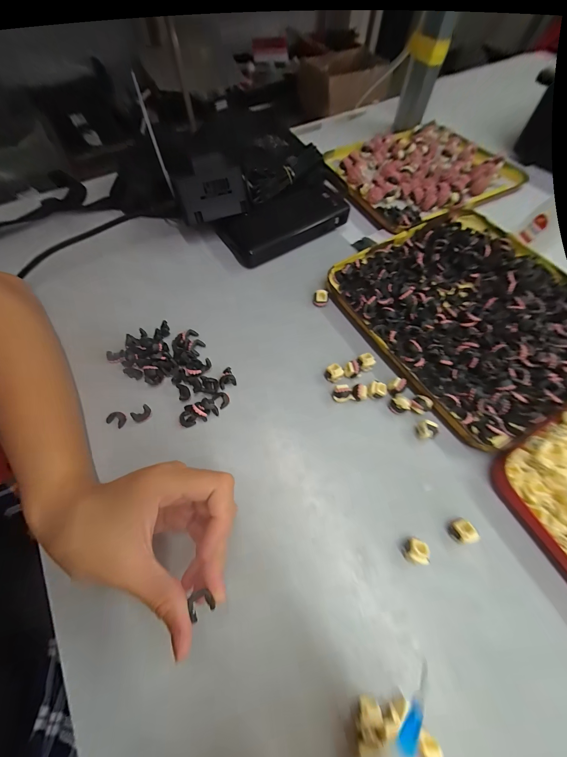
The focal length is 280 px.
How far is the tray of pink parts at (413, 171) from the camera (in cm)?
41.7
